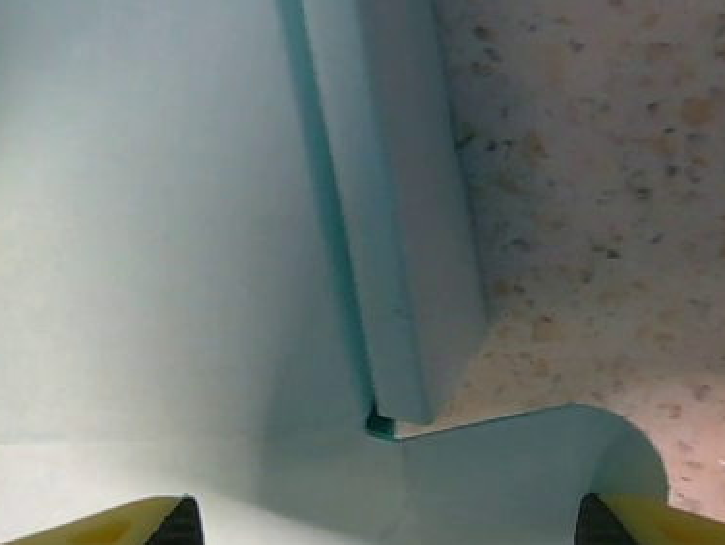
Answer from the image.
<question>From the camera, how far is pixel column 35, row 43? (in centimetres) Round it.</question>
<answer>approximately 10 centimetres</answer>
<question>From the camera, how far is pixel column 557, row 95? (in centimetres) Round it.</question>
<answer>approximately 11 centimetres</answer>
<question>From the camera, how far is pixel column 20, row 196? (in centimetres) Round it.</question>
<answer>approximately 11 centimetres</answer>
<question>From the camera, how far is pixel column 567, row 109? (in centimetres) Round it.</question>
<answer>approximately 11 centimetres</answer>
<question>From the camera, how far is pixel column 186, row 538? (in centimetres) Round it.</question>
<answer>approximately 9 centimetres</answer>
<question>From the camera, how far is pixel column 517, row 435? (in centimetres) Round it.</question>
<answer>approximately 11 centimetres</answer>
